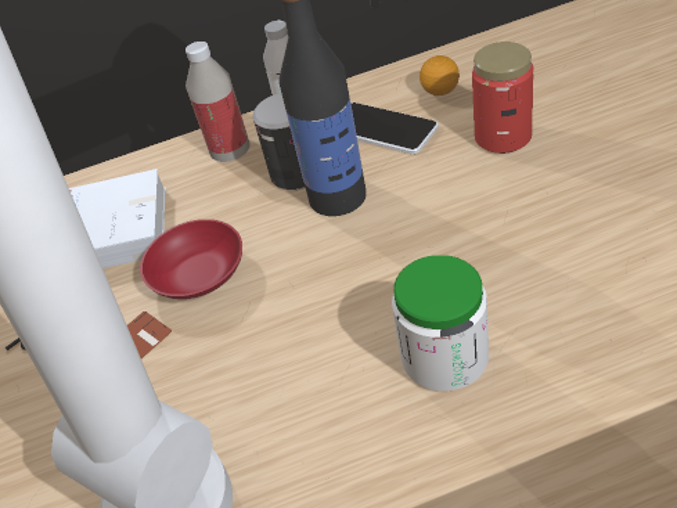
the bowl @ (191, 259) distance from viewpoint:
0.94m.
viewer distance to the phone @ (392, 128):
1.05m.
the ball @ (439, 75) depth:
1.06m.
viewer distance to the jar @ (503, 97):
0.92m.
lens-to-point at (368, 460) distance:
0.72m.
